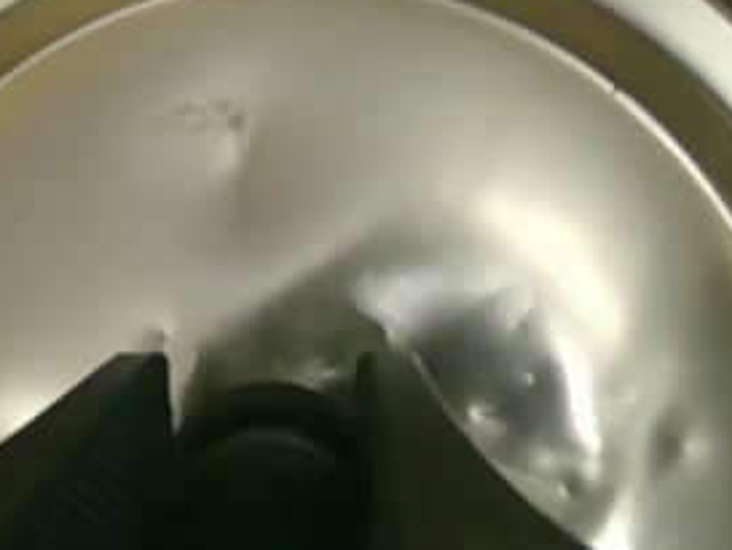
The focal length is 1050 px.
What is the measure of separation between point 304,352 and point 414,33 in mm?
49

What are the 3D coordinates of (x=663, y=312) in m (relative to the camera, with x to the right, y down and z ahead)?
(0.043, 0.005, 0.154)

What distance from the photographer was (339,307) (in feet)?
0.505

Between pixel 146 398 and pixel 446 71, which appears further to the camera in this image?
pixel 446 71

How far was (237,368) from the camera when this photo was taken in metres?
0.154

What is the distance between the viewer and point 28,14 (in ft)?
0.475

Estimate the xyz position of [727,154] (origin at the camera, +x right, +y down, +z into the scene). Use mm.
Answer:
(52, -17, 148)

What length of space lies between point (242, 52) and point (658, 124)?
0.061 meters

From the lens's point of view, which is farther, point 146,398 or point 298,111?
point 298,111

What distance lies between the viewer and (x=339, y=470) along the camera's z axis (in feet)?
0.395

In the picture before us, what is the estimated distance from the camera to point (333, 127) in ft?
0.496

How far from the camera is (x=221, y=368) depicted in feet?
0.506

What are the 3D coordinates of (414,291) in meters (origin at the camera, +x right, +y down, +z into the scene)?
(0.007, 0.002, 0.154)

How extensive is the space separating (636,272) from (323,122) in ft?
0.166

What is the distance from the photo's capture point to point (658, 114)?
5.88 inches

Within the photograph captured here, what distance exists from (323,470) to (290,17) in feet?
0.216

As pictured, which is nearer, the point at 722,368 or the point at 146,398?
the point at 146,398

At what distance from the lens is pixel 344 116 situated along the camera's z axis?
0.151m

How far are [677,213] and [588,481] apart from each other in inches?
1.61

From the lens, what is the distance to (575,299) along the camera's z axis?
6.05 inches

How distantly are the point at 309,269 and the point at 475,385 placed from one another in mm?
29
